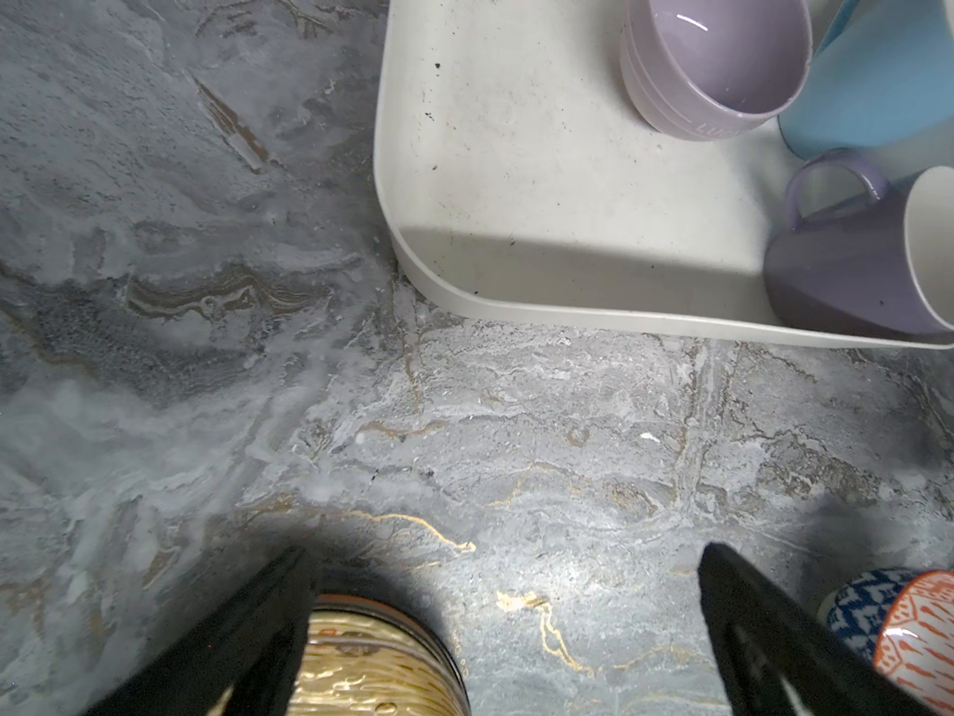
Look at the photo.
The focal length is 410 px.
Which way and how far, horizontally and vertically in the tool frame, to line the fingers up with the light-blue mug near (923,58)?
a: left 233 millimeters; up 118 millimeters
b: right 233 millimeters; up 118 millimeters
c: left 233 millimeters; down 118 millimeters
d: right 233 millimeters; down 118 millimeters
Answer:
b
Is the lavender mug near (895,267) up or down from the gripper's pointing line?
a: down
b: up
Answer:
b
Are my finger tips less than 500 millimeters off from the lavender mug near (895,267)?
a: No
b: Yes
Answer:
b
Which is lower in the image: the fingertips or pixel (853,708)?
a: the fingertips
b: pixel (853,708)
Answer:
b
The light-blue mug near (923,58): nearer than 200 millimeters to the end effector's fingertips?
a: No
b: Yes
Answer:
a
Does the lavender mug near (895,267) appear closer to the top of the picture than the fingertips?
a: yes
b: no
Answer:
a
